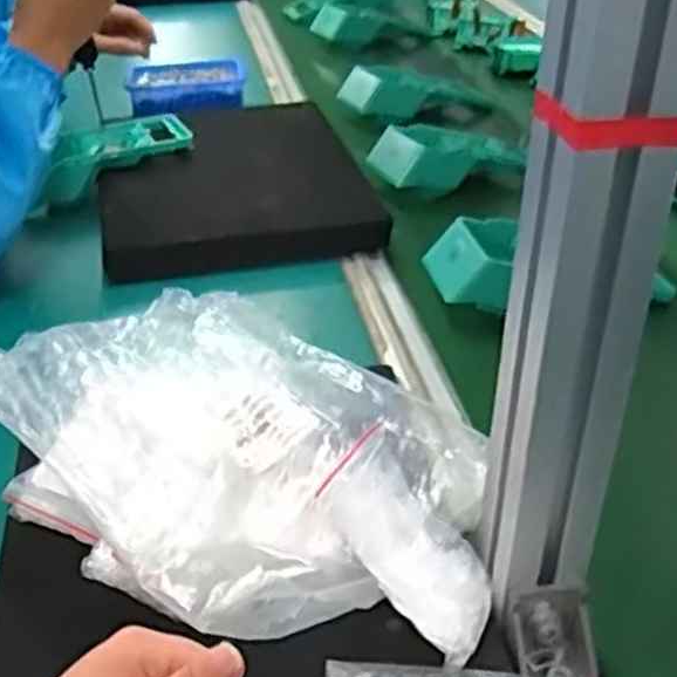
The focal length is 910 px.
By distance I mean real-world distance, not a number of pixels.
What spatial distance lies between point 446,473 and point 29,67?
0.515m

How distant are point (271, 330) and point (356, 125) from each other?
1.946ft

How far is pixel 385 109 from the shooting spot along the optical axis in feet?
3.572

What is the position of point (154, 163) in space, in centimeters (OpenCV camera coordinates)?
(-18.8, -17.8, 91.8)

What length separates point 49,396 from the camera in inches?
19.58

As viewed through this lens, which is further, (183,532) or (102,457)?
(102,457)

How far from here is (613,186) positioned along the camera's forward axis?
328 millimetres

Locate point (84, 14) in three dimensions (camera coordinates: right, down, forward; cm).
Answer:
(-22.1, -28.2, 78.5)

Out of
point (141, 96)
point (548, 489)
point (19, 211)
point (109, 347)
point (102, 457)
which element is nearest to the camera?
point (548, 489)

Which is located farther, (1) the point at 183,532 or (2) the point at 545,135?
(1) the point at 183,532

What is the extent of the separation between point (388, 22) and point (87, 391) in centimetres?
107.7

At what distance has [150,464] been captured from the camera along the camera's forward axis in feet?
1.534

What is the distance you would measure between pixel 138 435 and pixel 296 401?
0.293 feet

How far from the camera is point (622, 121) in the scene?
0.316 metres

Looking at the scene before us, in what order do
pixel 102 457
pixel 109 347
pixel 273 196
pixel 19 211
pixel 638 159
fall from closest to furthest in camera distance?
pixel 638 159, pixel 102 457, pixel 109 347, pixel 19 211, pixel 273 196

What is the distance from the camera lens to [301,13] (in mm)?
1528

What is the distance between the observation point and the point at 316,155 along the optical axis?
904 millimetres

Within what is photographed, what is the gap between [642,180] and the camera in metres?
0.330

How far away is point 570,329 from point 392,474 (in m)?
0.141

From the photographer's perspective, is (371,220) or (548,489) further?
(371,220)

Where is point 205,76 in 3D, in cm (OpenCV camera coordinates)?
(-16.4, -32.2, 111.6)

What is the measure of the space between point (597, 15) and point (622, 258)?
0.295 ft

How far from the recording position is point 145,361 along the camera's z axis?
0.529m
